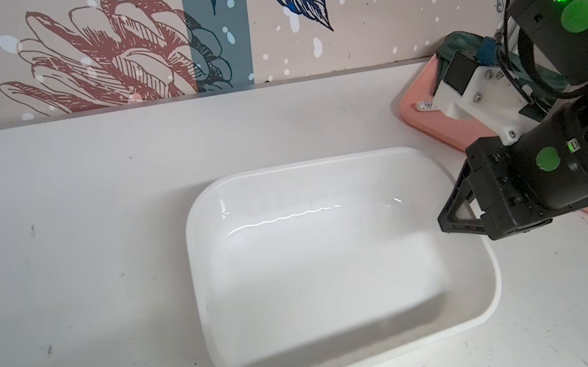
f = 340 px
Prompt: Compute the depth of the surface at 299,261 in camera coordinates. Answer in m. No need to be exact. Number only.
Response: 0.34

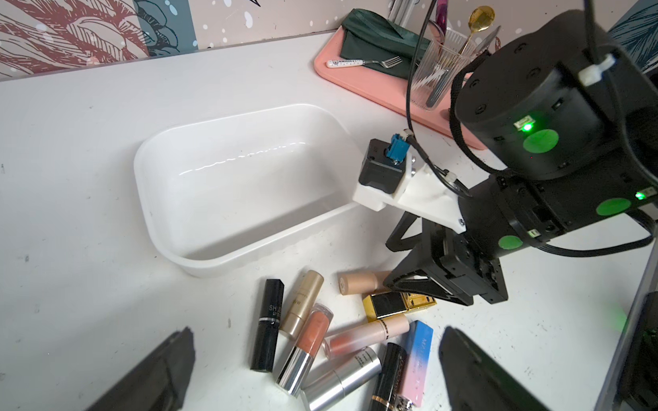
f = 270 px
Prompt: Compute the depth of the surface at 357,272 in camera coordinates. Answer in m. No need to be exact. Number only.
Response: 0.33

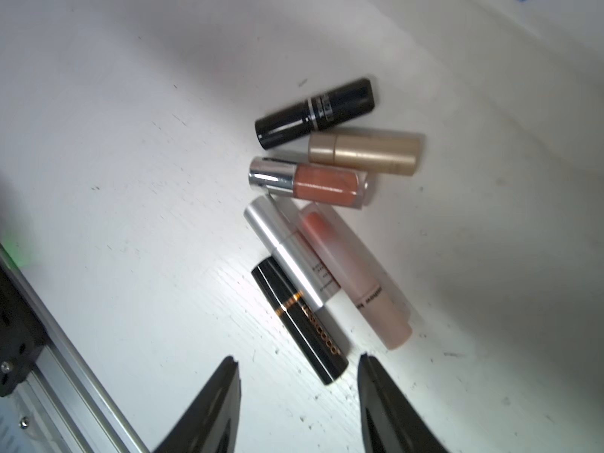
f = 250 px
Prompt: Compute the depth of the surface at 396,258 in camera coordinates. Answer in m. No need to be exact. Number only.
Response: 0.16

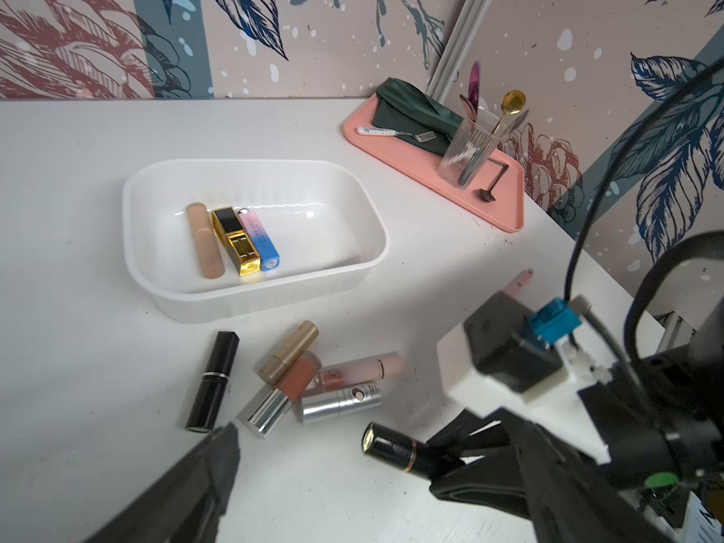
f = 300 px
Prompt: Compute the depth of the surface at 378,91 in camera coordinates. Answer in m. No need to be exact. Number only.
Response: 0.66

